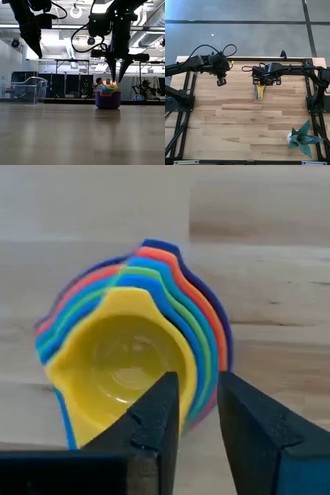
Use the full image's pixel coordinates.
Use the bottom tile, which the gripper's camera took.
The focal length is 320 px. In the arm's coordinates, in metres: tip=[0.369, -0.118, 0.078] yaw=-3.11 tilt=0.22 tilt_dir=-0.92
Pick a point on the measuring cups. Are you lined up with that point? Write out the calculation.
Measuring cups: pixel (132, 350)
Spot straight below the gripper: (204, 367)
Error right in the image: about -0.031 m
Error up in the image: about 0.005 m
Image right, in the arm's axes = (cos(yaw), sin(yaw)) = (cos(-3.11), sin(-3.11)) = (-1.000, -0.032)
Image up, in the arm's axes = (-sin(yaw), cos(yaw)) = (0.032, -1.000)
Move = error right * image right + error up * image up = -0.031 * (-1.000, -0.032) + 0.005 * (0.032, -1.000) = (0.031, -0.004) m
Target = tip + move = (0.369, -0.118) + (0.031, -0.004) = (0.400, -0.122) m
Distance to move = sqrt(0.031^2 + (-0.004)^2) = 0.031 m
Lined up (within 0.02 m)? 0.031 >= 0.02, so no
